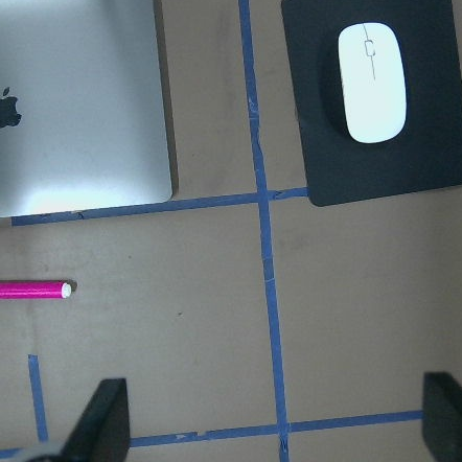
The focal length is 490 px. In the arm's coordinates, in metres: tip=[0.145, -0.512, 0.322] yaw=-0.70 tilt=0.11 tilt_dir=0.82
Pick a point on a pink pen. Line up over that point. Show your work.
Pink pen: at (42, 289)
Going straight down, the gripper lands at: (248, 266)
Error right in the image ≈ -0.202 m
Error up in the image ≈ -0.016 m
Image right, in the arm's axes = (cos(yaw), sin(yaw)) = (cos(-0.70), sin(-0.70)) = (0.765, -0.644)
Image up, in the arm's axes = (-sin(yaw), cos(yaw)) = (0.644, 0.765)
Move = error right × image right + error up × image up = -0.202 × (0.765, -0.644) + (-0.016) × (0.644, 0.765) = (-0.165, 0.118) m
Goal = tip + move = (0.145, -0.512) + (-0.165, 0.118) = (-0.020, -0.394) m
Distance to move = √((-0.165)² + 0.118²) = 0.203 m
Lined up before the move (within 0.02 m)? 0.203 ≥ 0.02, so no
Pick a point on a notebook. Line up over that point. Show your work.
Notebook: at (32, 107)
Going straight down, the gripper lands at: (248, 266)
Error right in the image ≈ -0.205 m
Error up in the image ≈ 0.162 m
Image right, in the arm's axes = (cos(yaw), sin(yaw)) = (cos(-0.70), sin(-0.70)) = (0.765, -0.644)
Image up, in the arm's axes = (-sin(yaw), cos(yaw)) = (0.644, 0.765)
Move = error right × image right + error up × image up = -0.205 × (0.765, -0.644) + 0.162 × (0.644, 0.765) = (-0.052, 0.256) m
Goal = tip + move = (0.145, -0.512) + (-0.052, 0.256) = (0.093, -0.256) m
Distance to move = √((-0.052)² + 0.256²) = 0.261 m
Lined up before the move (within 0.02 m)? 0.261 ≥ 0.02, so no
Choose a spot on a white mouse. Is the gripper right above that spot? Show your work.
White mouse: at (370, 56)
Going straight down, the gripper lands at: (248, 266)
Error right in the image ≈ 0.117 m
Error up in the image ≈ 0.198 m
Image right, in the arm's axes = (cos(yaw), sin(yaw)) = (cos(-0.70), sin(-0.70)) = (0.765, -0.644)
Image up, in the arm's axes = (-sin(yaw), cos(yaw)) = (0.644, 0.765)
Move = error right × image right + error up × image up = 0.117 × (0.765, -0.644) + 0.198 × (0.644, 0.765) = (0.217, 0.076) m
Goal = tip + move = (0.145, -0.512) + (0.217, 0.076) = (0.362, -0.436) m
Distance to move = √(0.217² + 0.076²) = 0.230 m
Lined up (within 0.02 m)? 0.230 ≥ 0.02, so no
